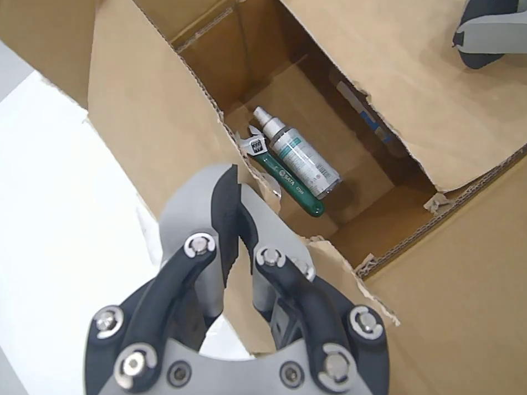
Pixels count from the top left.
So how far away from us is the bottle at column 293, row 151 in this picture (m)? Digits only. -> 0.319
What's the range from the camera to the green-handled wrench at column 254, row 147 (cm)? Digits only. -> 34.9
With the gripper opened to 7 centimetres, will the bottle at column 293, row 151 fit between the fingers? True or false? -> true
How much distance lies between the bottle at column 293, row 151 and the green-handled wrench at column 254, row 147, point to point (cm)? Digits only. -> 5.5
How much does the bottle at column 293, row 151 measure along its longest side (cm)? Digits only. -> 13.8
